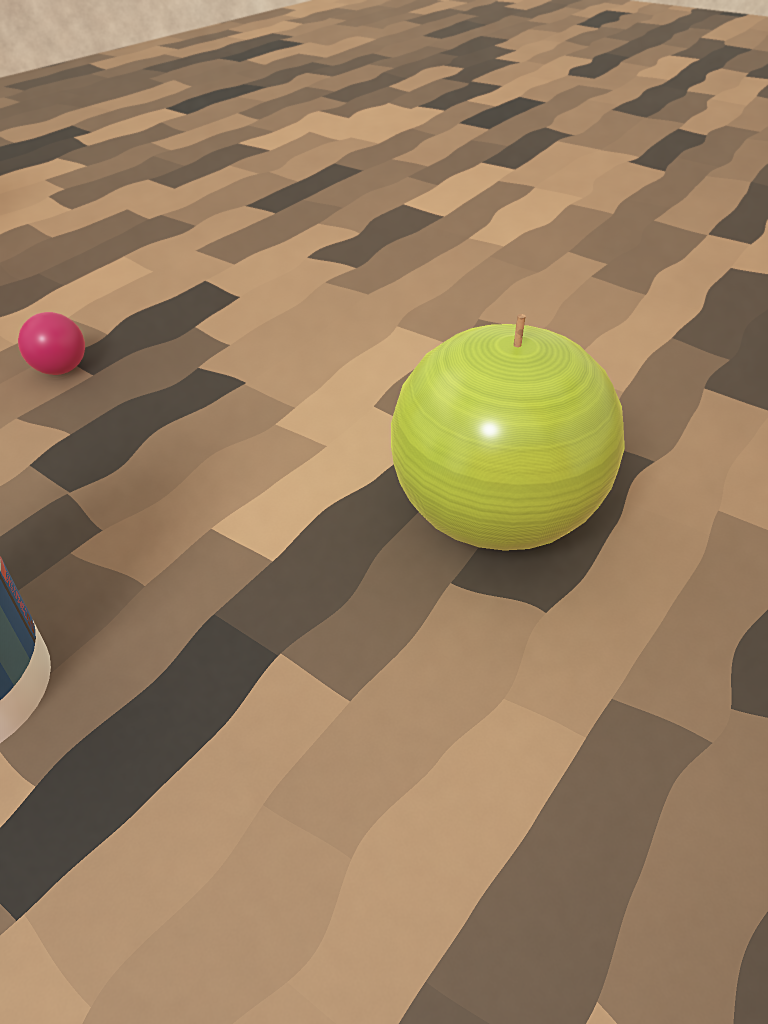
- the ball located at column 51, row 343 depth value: 338 mm
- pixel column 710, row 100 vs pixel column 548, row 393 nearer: pixel column 548, row 393
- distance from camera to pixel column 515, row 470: 225 mm
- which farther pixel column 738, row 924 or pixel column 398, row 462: pixel column 398, row 462
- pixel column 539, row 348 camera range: 236 mm
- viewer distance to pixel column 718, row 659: 239 mm
